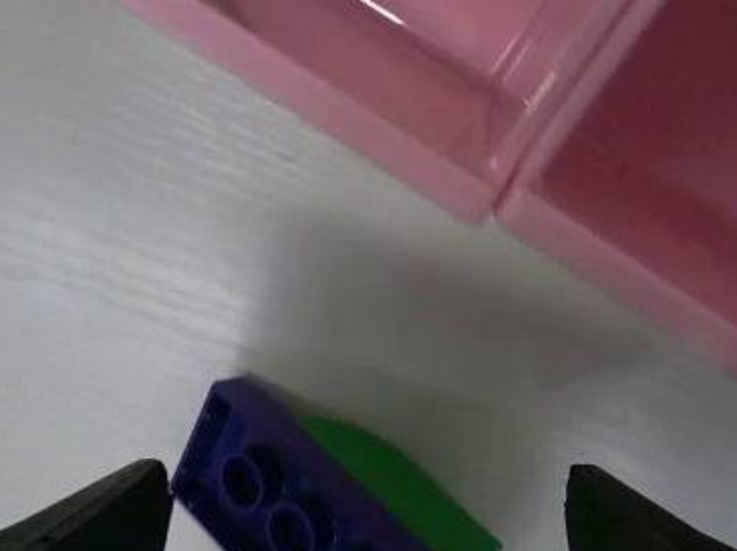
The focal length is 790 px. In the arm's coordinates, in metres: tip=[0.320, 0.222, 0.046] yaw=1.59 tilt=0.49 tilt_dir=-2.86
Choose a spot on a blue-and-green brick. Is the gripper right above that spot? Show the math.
Blue-and-green brick: at (339, 545)
Spot straight below the gripper: (380, 431)
Error right in the image ≈ -0.005 m
Error up in the image ≈ -0.014 m
Image right, in the arm's axes = (cos(yaw), sin(yaw)) = (cos(1.59), sin(1.59)) = (-0.019, 1.000)
Image up, in the arm's axes = (-sin(yaw), cos(yaw)) = (-1.000, -0.019)
Move = error right × image right + error up × image up = -0.005 × (-0.019, 1.000) + (-0.014) × (-1.000, -0.019) = (0.014, -0.005) m
New position = tip + move = (0.320, 0.222) + (0.014, -0.005) = (0.334, 0.217) m
Length of the move = √(0.014² + (-0.005)²) = 0.015 m
Lined up (within 0.02 m)? 0.015 < 0.02, so yes
